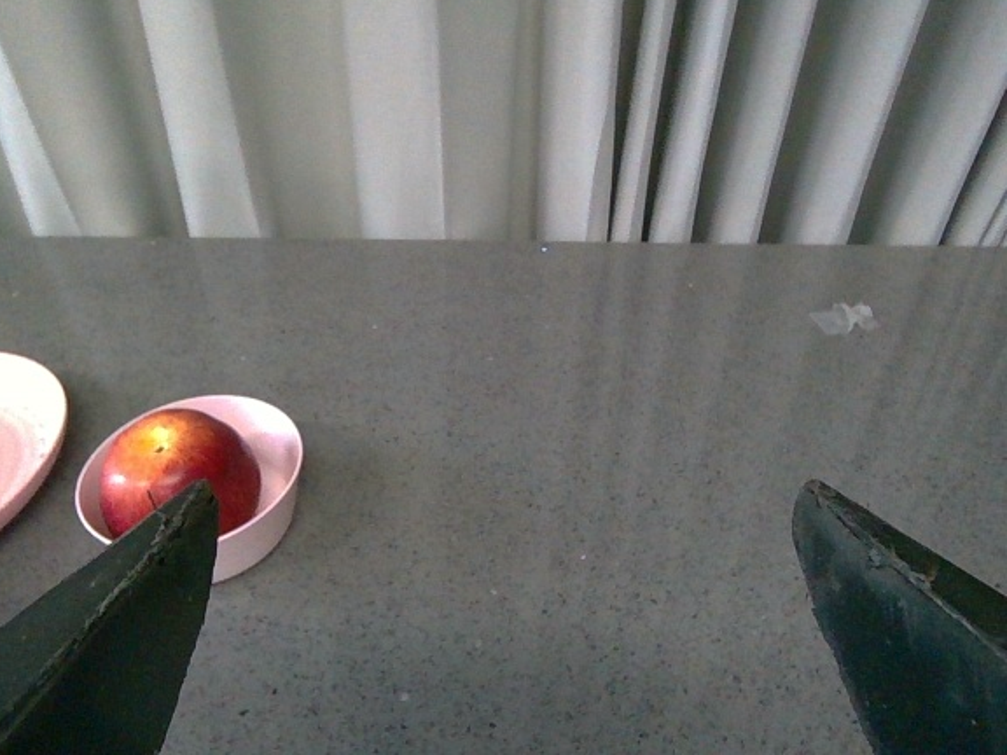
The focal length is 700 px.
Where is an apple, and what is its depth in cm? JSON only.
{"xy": [177, 448], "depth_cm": 35.5}
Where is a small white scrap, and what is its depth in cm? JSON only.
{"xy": [838, 322], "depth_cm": 59.7}
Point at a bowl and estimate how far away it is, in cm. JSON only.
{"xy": [266, 430], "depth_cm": 43.1}
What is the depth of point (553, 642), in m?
0.340
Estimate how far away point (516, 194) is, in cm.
72.2
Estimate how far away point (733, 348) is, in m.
0.562
